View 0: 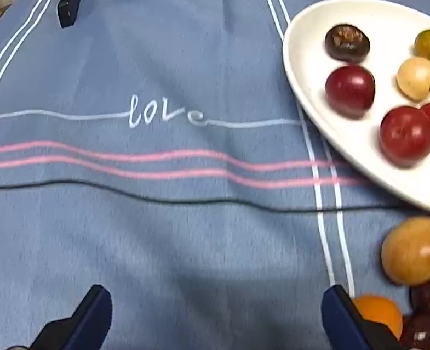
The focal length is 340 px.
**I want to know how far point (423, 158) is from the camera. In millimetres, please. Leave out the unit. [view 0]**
202

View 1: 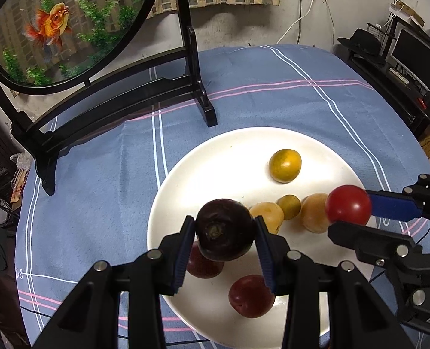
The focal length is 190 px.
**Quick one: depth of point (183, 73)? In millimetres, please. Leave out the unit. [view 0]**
277

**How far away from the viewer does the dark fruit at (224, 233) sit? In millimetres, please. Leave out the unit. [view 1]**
107

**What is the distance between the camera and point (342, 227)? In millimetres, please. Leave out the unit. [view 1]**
81

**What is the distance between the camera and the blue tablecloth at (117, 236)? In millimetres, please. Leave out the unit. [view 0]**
200

